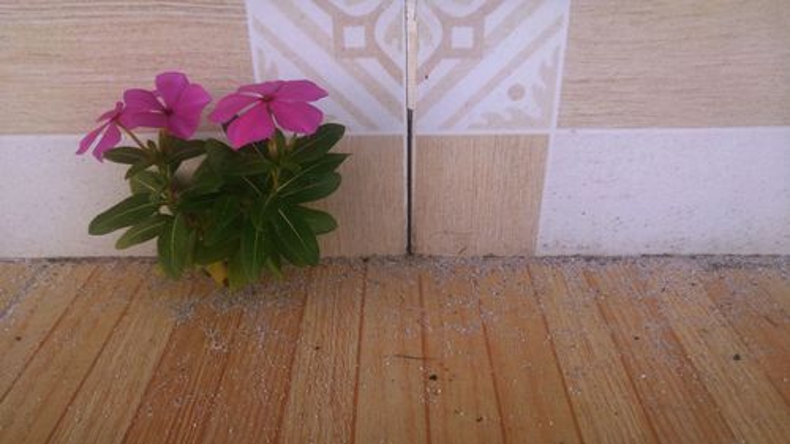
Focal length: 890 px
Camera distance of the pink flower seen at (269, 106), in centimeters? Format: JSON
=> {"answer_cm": 34.6}
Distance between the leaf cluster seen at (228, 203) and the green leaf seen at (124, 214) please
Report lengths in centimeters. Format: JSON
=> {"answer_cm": 4.7}
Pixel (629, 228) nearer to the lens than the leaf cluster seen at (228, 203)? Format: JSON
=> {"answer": false}
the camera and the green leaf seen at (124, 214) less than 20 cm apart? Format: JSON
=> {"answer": false}
